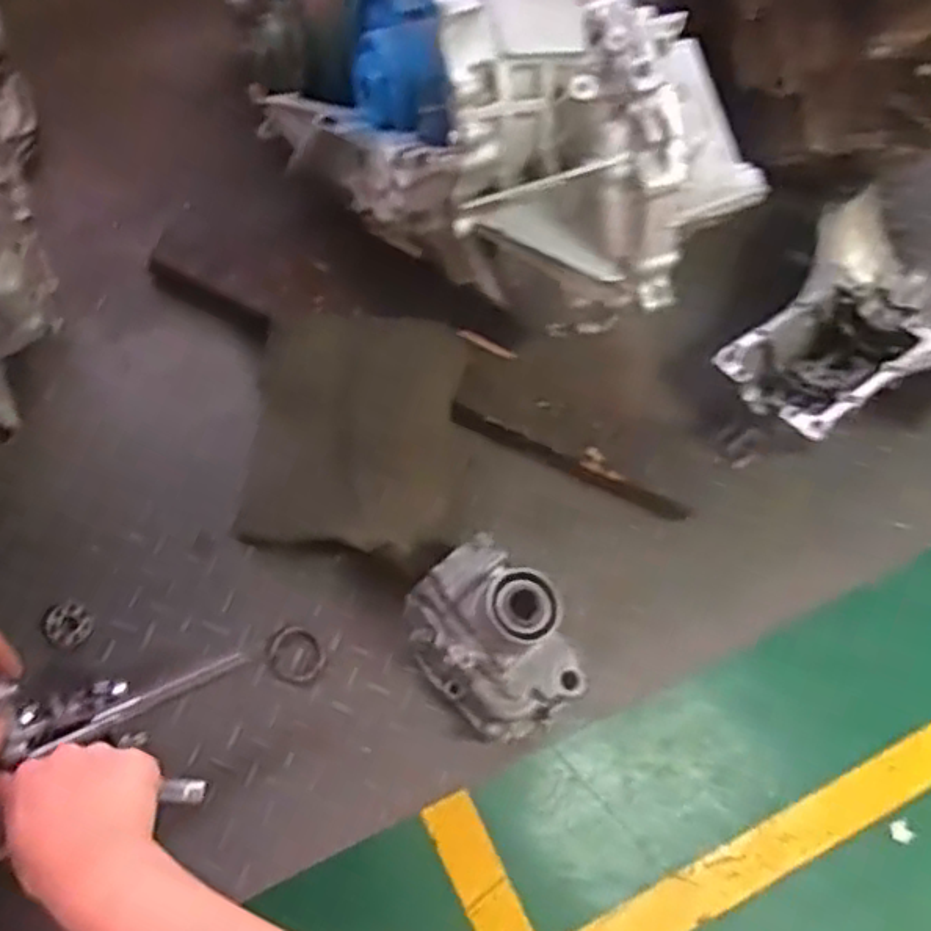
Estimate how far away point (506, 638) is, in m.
0.744
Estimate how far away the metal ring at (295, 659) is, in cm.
84.4
